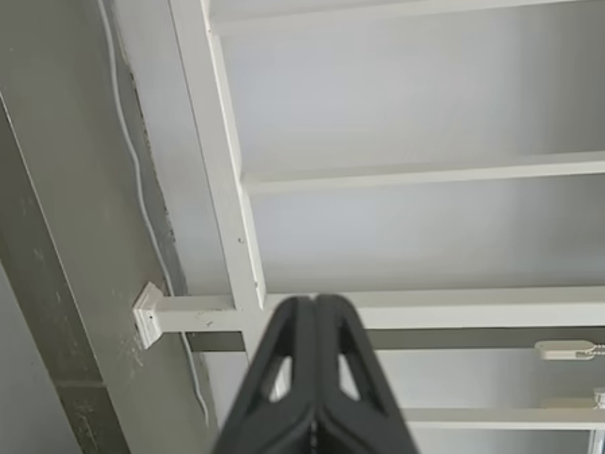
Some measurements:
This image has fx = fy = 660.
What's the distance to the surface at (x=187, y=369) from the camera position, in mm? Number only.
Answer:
1128
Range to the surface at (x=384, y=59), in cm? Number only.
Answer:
97.8
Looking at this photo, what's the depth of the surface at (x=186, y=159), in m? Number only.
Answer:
1.064
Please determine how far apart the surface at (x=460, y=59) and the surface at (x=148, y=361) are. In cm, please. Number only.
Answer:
62.7
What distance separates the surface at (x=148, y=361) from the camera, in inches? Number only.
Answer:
37.9
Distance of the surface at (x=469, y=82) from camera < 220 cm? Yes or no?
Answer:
Yes
